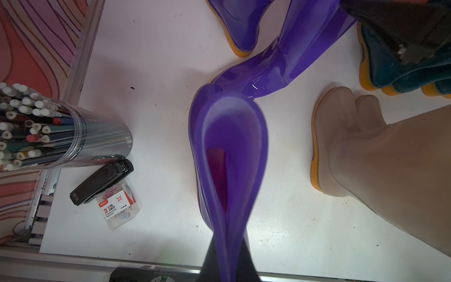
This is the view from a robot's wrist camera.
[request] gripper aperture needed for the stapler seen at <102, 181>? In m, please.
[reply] 0.035 m
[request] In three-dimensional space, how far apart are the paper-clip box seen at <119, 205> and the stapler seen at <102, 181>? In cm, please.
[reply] 5.4 cm
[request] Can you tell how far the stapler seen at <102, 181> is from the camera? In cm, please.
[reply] 28.4 cm
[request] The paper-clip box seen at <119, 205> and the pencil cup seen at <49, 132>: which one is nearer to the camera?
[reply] The pencil cup
